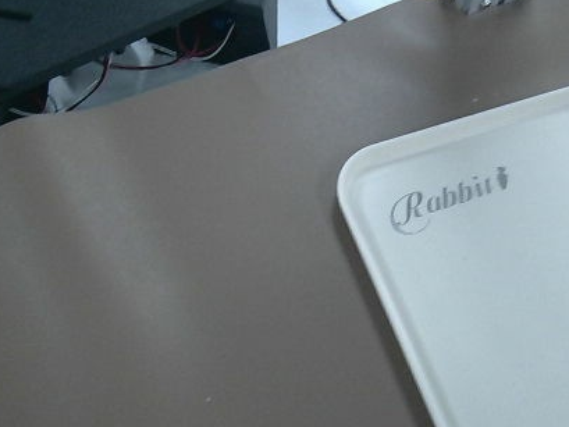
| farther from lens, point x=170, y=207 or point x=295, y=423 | point x=170, y=207 |
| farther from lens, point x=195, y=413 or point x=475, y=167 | point x=475, y=167 |
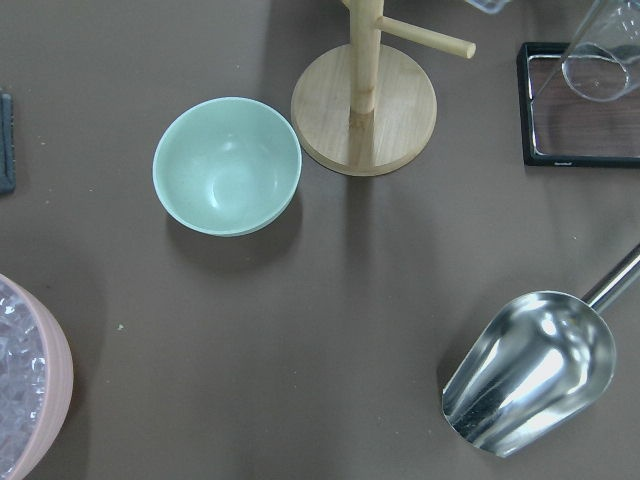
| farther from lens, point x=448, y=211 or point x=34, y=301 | point x=448, y=211 |
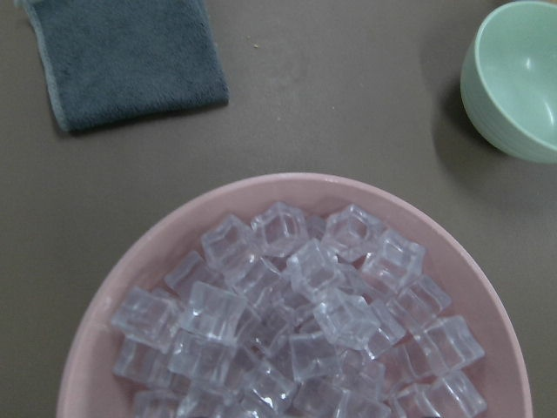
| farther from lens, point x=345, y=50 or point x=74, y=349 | point x=345, y=50 |
